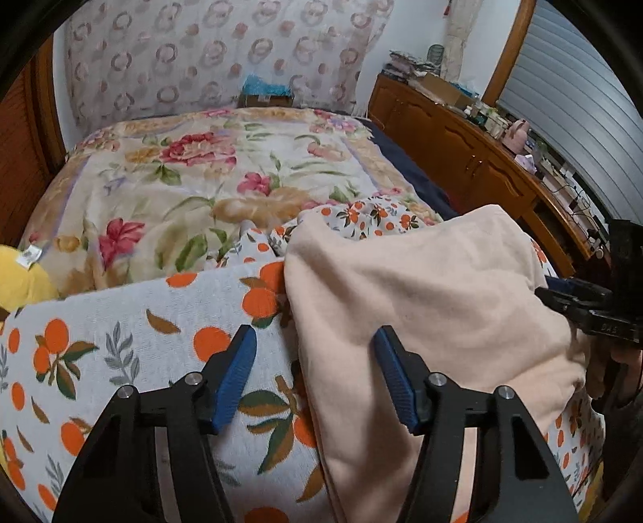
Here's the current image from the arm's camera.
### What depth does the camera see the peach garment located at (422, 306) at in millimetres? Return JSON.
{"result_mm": 120}

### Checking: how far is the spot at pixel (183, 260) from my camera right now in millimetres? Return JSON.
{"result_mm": 424}

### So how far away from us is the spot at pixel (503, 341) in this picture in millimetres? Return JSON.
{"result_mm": 111}

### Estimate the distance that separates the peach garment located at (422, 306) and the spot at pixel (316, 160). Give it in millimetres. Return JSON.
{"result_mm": 725}

